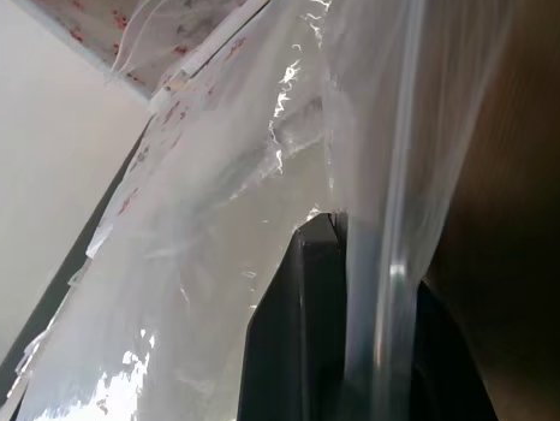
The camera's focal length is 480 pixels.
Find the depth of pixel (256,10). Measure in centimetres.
42.8
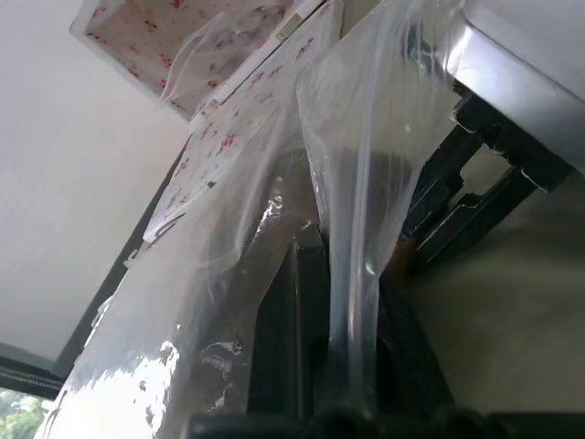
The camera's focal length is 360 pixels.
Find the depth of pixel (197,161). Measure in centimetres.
38.7
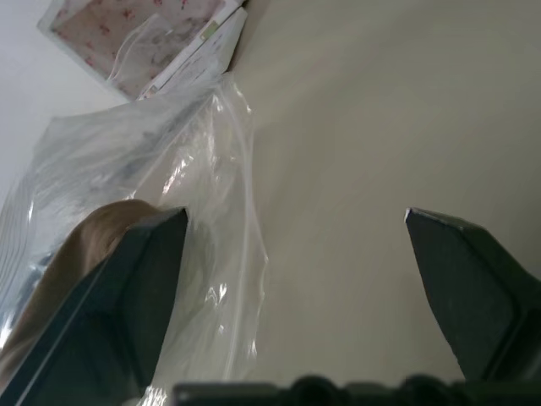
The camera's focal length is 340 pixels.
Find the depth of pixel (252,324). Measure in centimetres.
13.0
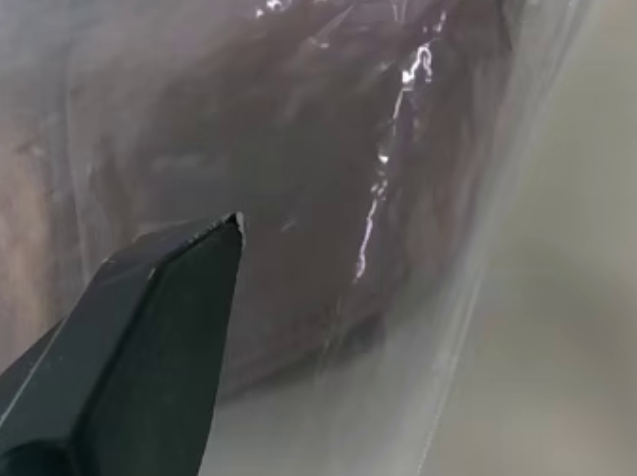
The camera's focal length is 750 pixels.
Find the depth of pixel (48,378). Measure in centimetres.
6.8
